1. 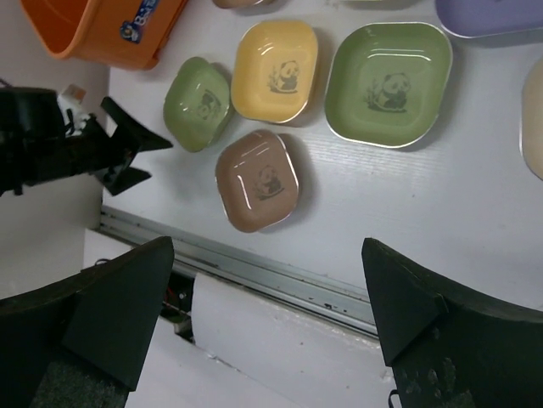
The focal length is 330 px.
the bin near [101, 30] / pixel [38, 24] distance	0.171 m.
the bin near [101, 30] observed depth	0.534 m.
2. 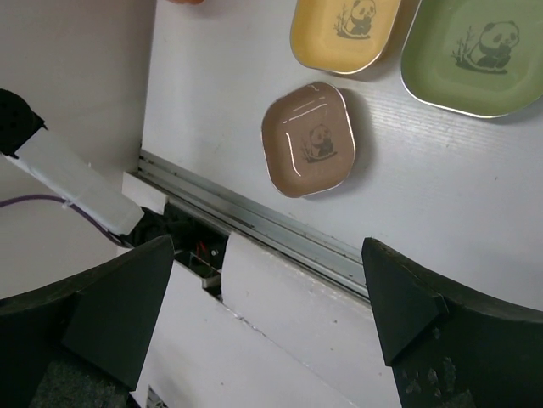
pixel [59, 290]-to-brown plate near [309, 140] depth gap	0.392 m.
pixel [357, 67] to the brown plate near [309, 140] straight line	0.115 m.
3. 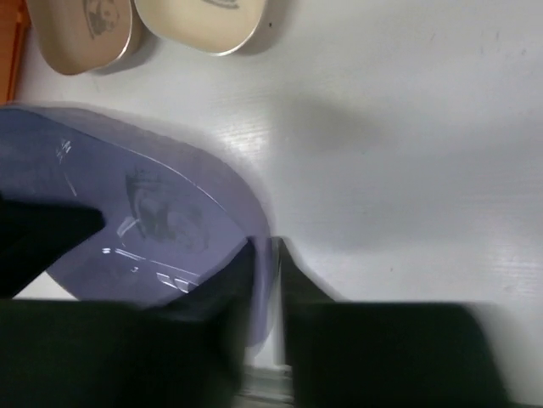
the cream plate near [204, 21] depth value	0.338 m.
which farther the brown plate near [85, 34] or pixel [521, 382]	The brown plate near [85, 34].
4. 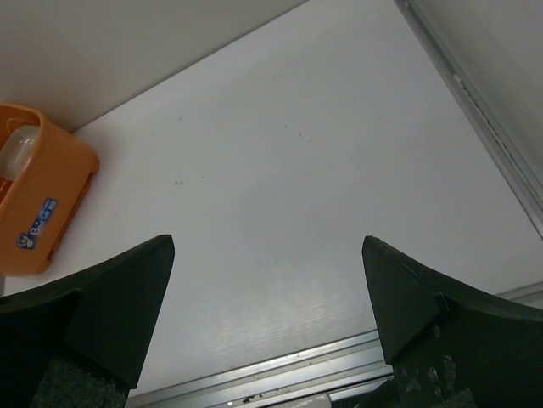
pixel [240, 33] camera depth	0.792 m.
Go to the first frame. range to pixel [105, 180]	0.526 m.
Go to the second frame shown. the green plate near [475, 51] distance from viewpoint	0.343 m.
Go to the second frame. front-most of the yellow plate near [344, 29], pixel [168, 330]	The yellow plate near [344, 29].
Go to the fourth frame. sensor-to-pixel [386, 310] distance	0.117 m.
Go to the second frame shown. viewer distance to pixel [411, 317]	0.094 m.
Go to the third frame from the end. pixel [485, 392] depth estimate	0.064 m.
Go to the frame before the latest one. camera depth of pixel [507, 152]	0.272 m.
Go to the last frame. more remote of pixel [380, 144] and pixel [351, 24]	Pixel [351, 24].
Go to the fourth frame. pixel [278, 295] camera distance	0.559 m.
